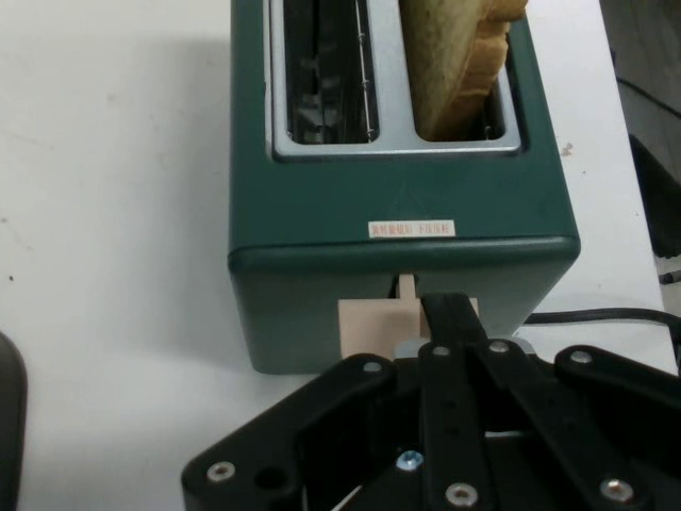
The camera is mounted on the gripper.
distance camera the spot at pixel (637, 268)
40 cm.
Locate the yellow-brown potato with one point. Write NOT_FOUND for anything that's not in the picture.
NOT_FOUND
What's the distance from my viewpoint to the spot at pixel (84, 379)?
35 cm.
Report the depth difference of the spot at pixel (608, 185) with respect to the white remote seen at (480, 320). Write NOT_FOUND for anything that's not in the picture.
NOT_FOUND
